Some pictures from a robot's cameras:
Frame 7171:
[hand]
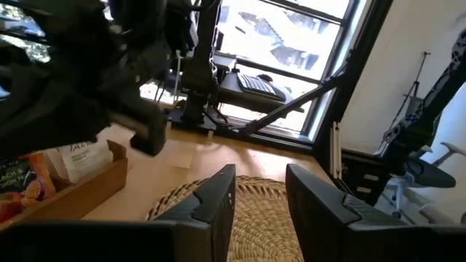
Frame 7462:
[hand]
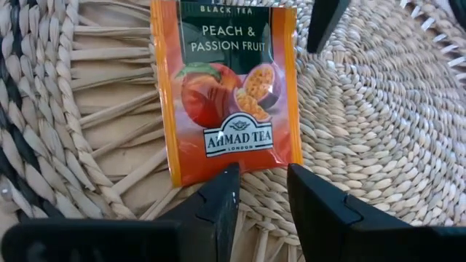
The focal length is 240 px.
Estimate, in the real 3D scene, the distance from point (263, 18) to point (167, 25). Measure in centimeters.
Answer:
about 4.4cm
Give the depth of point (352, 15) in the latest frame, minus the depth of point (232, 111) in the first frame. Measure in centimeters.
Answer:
-66.8cm
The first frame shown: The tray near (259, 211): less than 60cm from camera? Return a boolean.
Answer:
true
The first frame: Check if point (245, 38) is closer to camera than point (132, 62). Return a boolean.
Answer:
false
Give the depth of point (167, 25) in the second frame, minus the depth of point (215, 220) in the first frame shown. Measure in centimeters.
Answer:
3.6cm
